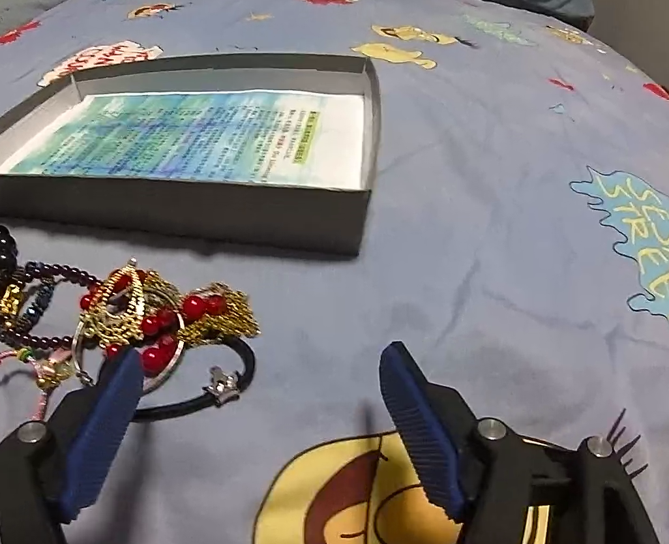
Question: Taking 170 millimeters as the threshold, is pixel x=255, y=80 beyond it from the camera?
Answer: Yes.

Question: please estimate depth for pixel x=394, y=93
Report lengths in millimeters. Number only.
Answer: 327

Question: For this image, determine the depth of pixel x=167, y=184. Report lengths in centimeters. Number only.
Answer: 16.2

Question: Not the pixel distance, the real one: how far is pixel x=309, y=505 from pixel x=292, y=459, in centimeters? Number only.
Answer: 1.8

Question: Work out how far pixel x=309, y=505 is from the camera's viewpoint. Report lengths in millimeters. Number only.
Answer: 118

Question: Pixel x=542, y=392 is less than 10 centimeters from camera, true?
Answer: No.

